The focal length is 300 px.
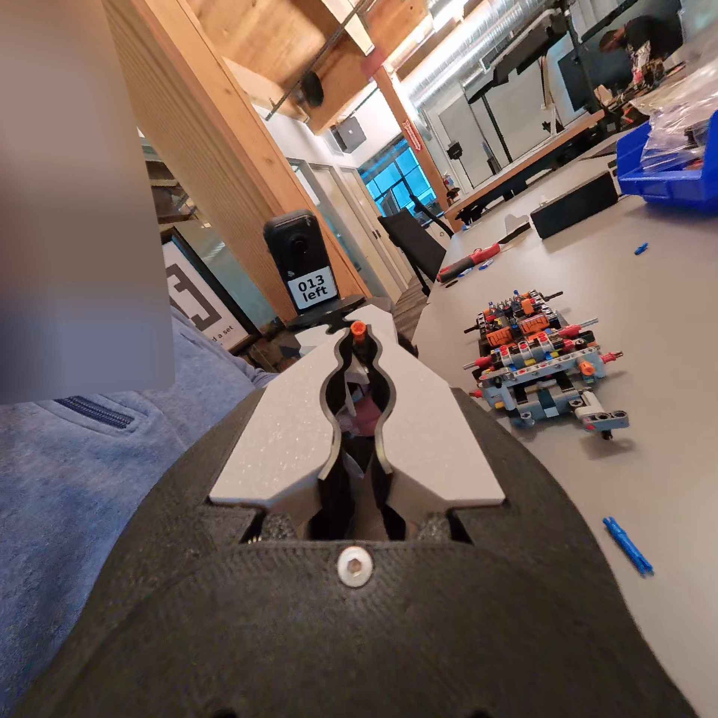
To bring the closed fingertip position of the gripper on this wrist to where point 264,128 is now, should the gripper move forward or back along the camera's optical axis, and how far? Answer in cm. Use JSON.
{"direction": "forward", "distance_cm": 53.1}

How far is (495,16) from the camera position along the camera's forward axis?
4.616 meters

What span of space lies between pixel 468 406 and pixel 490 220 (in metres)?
1.447

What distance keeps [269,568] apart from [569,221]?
73.8 centimetres

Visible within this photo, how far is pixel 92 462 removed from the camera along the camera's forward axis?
7.25 inches

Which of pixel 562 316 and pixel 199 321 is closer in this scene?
pixel 562 316

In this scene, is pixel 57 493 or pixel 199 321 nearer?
pixel 57 493

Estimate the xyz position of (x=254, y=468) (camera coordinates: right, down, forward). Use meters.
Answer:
(-0.024, 0.025, 0.069)

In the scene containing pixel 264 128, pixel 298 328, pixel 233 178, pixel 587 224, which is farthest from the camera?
pixel 264 128

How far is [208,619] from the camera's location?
0.143 feet

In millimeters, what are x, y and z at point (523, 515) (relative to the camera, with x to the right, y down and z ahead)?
(33, 32, 61)

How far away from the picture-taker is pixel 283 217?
0.241 m

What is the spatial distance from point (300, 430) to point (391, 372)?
37mm

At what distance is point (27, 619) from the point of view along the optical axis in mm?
135

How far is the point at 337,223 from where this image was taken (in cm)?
438.5

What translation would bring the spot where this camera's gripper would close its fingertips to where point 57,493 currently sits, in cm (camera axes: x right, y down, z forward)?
(-16.6, 8.8, 1.3)

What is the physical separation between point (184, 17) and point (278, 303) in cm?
57.2

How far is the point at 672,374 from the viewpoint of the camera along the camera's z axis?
0.199 m

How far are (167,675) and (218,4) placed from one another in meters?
4.342

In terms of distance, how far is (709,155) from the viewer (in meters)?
0.286

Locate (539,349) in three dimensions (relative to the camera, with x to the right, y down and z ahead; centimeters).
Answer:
(14.9, -0.8, 24.9)

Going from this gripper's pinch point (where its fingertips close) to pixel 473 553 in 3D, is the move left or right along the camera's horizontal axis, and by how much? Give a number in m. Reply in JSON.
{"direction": "right", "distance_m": 0.019}

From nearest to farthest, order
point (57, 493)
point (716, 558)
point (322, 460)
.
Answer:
point (322, 460), point (716, 558), point (57, 493)

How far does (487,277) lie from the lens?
621 mm

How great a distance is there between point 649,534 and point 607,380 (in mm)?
119

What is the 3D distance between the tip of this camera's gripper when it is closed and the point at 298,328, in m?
0.101

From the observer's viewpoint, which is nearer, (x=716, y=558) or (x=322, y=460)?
(x=322, y=460)
